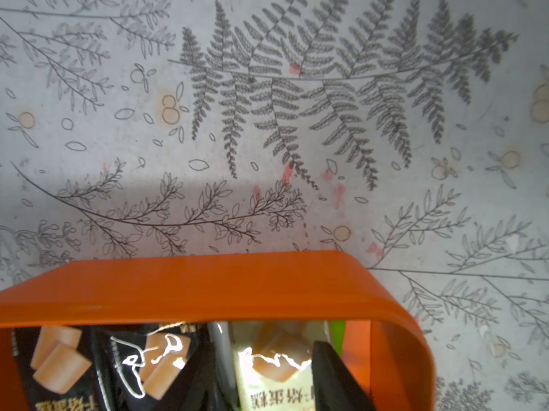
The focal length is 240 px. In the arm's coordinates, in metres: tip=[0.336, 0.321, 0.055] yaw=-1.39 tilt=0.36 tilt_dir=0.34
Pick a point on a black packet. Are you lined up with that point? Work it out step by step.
Black packet: at (79, 410)
Where the gripper would land: (266, 331)
Gap right in the image ≈ -0.087 m
Gap up in the image ≈ -0.037 m
Image right, in the arm's axes = (cos(yaw), sin(yaw)) = (cos(-1.39), sin(-1.39)) = (0.180, -0.984)
Image up, in the arm's axes = (-sin(yaw), cos(yaw)) = (0.984, 0.180)
Move = gap right * image right + gap up * image up = -0.087 * (0.180, -0.984) + (-0.037) * (0.984, 0.180) = (-0.052, 0.079) m
Target = tip + move = (0.336, 0.321) + (-0.052, 0.079) = (0.284, 0.400) m
Distance to move = sqrt((-0.052)^2 + 0.079^2) = 0.095 m
Lined up (within 0.02 m)? 0.095 >= 0.02, so no
